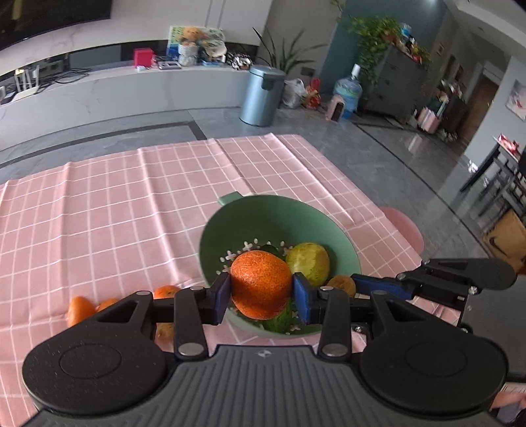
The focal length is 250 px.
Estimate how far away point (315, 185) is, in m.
0.524
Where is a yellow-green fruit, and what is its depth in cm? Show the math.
Pixel: (309, 263)
Opposite edges: (289, 248), (329, 273)
Span in the image = sqrt((329 - 289)^2 + (273 - 248)^2) = 47 px
Physical span ≈ 6.1 cm
Depth = focal length * physical span / span in the image = 250 * 6.1 / 47 = 32.4 cm
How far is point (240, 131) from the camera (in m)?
1.484
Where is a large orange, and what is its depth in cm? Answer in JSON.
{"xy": [260, 284], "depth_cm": 12.9}
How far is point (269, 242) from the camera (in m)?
0.371
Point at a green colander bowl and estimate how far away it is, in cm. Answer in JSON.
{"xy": [210, 236], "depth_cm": 28.2}
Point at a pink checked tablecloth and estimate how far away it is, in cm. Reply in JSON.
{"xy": [99, 210], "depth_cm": 33.7}
